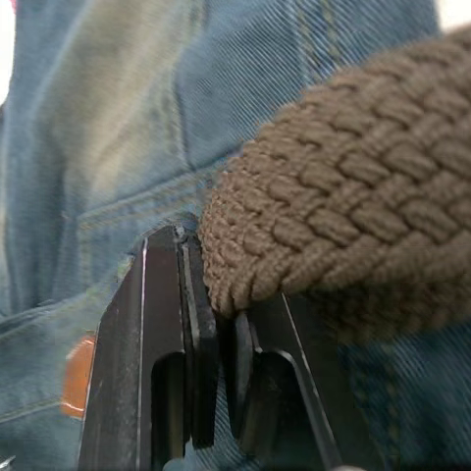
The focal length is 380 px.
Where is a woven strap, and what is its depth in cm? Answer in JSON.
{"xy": [355, 203], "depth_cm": 5.6}
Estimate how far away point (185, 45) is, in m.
0.133
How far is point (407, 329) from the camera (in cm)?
6.9
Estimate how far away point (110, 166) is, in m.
0.161
